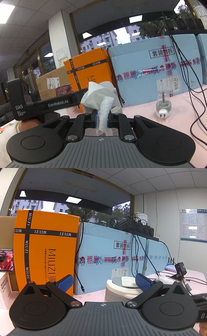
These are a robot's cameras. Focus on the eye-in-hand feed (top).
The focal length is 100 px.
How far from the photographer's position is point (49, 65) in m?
3.095

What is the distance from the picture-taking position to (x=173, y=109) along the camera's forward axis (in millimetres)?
283

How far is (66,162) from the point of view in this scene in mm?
34

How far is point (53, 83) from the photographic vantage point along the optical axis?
0.634 m

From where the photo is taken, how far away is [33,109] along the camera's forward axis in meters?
0.132

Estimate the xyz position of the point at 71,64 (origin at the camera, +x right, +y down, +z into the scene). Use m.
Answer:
(-0.144, -0.110, 0.460)

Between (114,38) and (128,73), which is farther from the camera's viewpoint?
(114,38)

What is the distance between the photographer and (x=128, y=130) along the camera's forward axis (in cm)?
6.4

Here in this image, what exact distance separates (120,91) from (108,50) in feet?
0.649

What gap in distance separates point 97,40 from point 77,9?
1700 mm

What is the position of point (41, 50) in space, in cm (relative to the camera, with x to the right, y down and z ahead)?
(-220.0, -134.8, 295.8)

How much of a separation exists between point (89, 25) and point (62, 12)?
168.2 cm

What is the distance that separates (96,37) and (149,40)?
3.704 m

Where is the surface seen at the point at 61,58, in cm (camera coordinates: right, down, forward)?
(-90.8, -66.2, 206.3)

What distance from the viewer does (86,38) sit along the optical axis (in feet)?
11.777

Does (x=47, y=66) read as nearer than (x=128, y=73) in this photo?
No

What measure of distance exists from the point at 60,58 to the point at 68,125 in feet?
7.585

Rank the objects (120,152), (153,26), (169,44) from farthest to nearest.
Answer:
(153,26) > (169,44) > (120,152)

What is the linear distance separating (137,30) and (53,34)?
311.6cm

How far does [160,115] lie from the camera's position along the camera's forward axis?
0.259 meters

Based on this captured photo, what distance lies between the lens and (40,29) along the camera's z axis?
224.1cm

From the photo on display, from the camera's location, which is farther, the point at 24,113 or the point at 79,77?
the point at 79,77

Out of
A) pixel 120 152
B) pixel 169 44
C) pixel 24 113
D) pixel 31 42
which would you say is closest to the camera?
pixel 120 152
